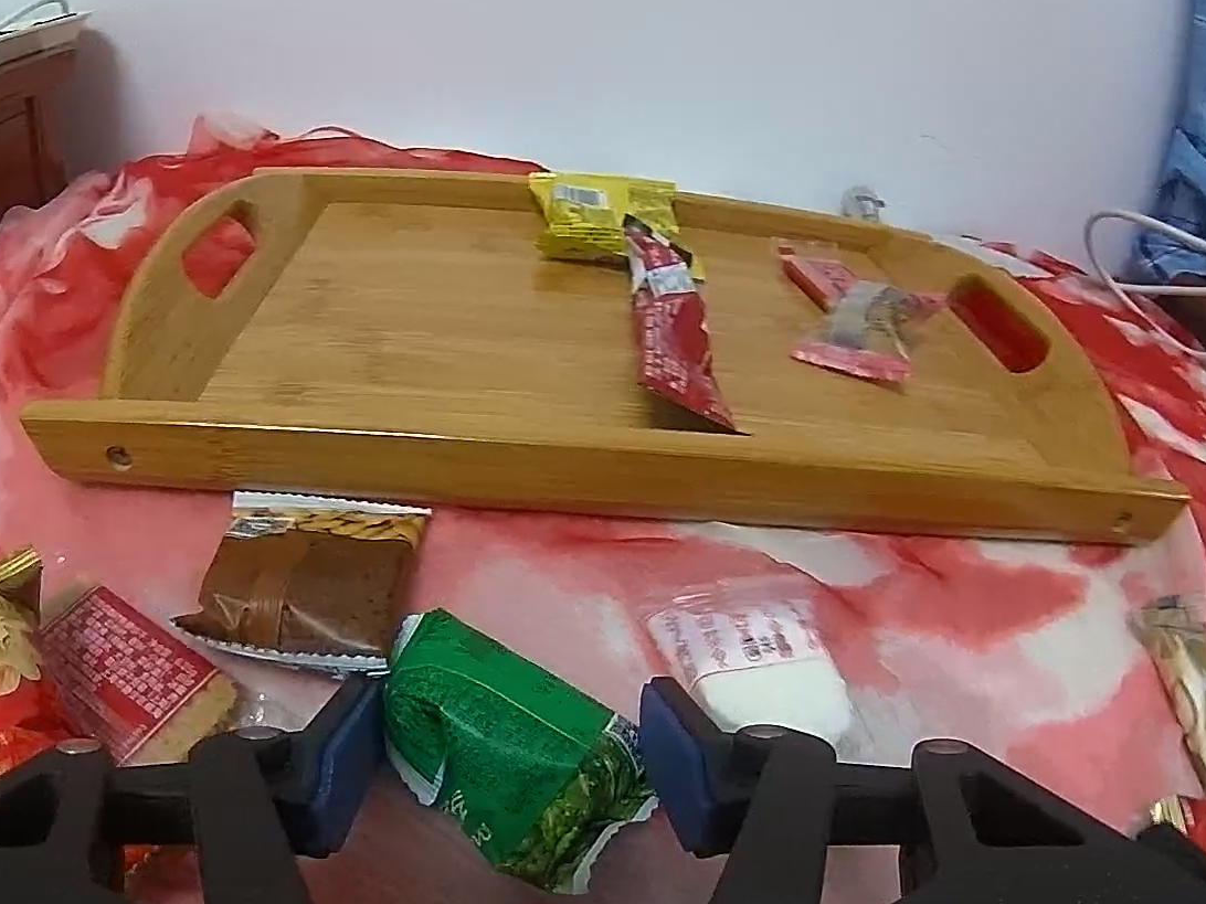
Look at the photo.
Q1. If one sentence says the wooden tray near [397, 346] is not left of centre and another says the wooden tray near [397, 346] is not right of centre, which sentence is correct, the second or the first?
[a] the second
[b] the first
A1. a

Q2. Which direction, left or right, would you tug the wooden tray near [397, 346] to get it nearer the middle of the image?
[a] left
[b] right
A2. b

